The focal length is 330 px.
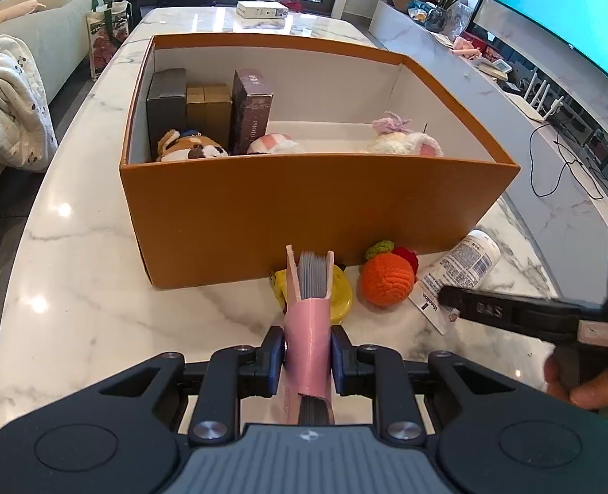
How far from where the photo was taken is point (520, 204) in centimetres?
111.8

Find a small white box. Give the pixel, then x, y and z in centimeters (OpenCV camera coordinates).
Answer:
(260,10), at (-10.9, -59.0, 66.4)

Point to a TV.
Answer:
[594,17]

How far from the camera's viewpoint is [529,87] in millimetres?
1138

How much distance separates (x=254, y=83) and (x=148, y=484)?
0.289 meters

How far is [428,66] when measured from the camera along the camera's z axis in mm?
1600

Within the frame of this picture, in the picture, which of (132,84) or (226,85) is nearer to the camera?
(226,85)

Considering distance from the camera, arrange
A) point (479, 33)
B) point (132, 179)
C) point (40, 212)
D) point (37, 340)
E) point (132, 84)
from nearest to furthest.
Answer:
point (132, 179)
point (37, 340)
point (40, 212)
point (132, 84)
point (479, 33)

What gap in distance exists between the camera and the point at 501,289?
0.307 metres

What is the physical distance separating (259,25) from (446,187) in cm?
66.5

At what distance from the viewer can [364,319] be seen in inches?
10.00

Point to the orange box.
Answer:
[307, 207]

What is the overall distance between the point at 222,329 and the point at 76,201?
0.193 m

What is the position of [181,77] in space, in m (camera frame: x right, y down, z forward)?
(-0.117, -0.162, 0.270)

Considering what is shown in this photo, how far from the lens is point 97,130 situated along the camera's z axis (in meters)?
0.323

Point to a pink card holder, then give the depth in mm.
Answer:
(308, 327), 126 mm

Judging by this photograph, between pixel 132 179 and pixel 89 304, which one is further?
pixel 89 304

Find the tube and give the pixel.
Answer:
(457, 278)

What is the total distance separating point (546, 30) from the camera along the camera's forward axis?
914mm

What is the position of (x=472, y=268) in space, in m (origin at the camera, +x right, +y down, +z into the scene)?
(0.158, 0.020, 0.280)

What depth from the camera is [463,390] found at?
68 mm
